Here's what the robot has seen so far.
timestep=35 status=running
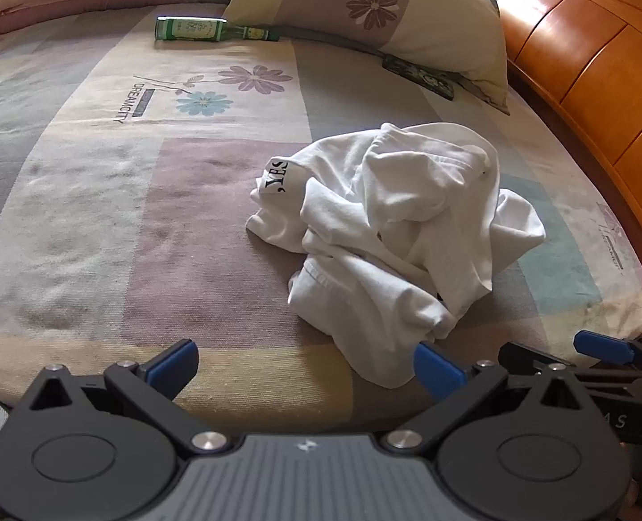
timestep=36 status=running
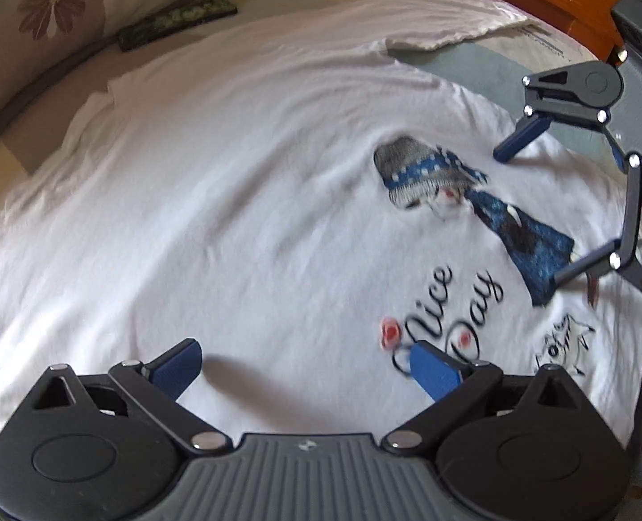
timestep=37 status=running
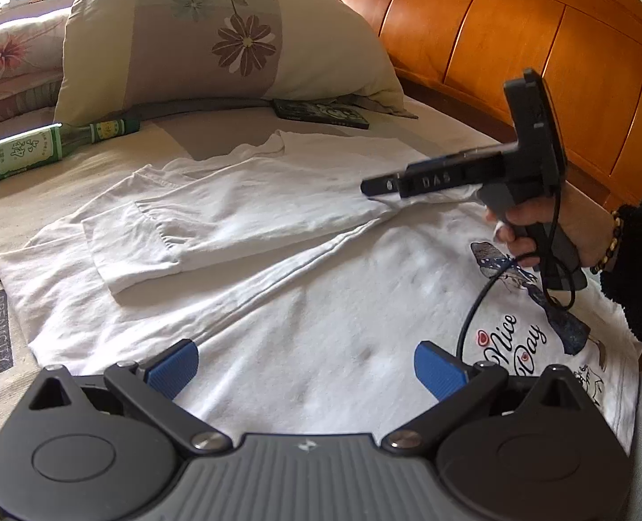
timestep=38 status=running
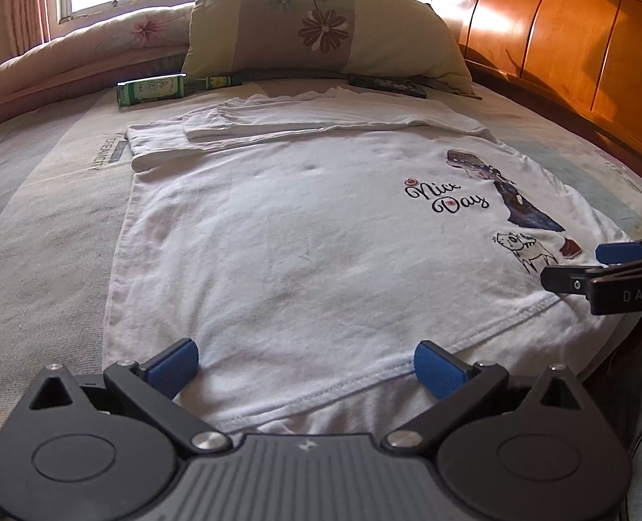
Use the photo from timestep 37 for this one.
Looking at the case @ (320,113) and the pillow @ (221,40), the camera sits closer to the pillow.
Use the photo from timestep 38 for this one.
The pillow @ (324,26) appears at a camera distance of 563 mm.
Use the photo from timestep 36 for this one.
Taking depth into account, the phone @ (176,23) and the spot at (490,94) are 372 mm apart.
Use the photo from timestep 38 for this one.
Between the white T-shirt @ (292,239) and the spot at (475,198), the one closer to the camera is the white T-shirt @ (292,239).
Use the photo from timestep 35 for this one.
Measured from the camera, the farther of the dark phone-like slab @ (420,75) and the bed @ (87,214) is the dark phone-like slab.
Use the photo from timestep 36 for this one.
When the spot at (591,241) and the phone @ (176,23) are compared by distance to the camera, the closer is the spot at (591,241).
